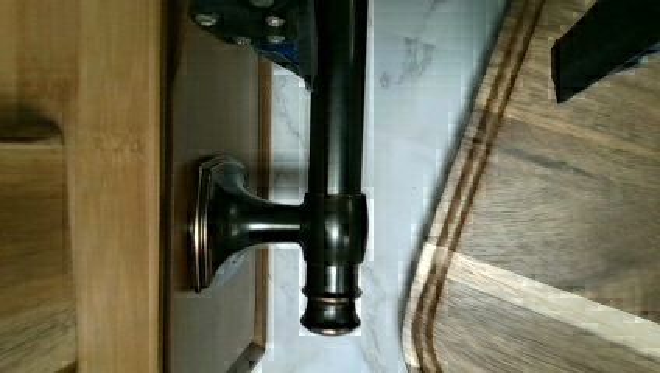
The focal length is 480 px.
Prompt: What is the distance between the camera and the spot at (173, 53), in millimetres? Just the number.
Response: 154

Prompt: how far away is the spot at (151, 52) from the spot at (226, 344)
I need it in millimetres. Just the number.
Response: 133

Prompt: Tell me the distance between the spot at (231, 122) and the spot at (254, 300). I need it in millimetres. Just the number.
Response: 100

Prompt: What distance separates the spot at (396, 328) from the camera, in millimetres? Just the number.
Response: 267

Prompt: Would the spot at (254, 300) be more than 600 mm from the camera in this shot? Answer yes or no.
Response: no

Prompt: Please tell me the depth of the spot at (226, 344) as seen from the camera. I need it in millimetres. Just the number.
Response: 217

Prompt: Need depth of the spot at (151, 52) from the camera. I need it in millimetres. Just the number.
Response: 146

